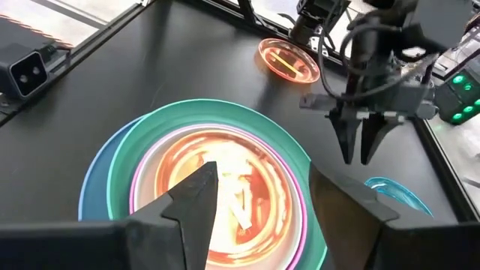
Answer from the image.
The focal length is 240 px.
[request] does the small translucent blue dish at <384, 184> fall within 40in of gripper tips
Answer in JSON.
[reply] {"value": true}
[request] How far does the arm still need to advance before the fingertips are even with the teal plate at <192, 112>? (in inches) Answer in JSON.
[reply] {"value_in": 8.4}
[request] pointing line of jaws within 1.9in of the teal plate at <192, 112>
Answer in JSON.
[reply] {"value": false}
